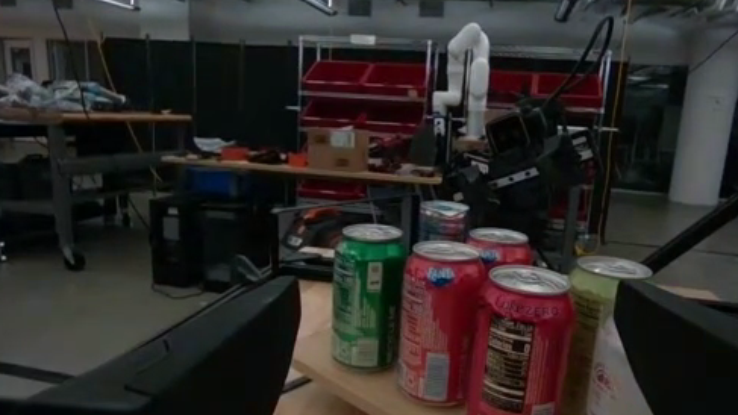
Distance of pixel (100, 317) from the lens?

Approximately 259.9 centimeters.

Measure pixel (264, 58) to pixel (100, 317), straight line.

Approximately 240.8 centimeters.

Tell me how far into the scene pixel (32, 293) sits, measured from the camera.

Approximately 287.8 centimeters.

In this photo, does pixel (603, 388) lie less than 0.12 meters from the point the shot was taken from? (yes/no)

No.

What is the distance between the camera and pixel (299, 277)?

Approximately 81.4 centimeters.

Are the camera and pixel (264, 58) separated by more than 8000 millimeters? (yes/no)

No.

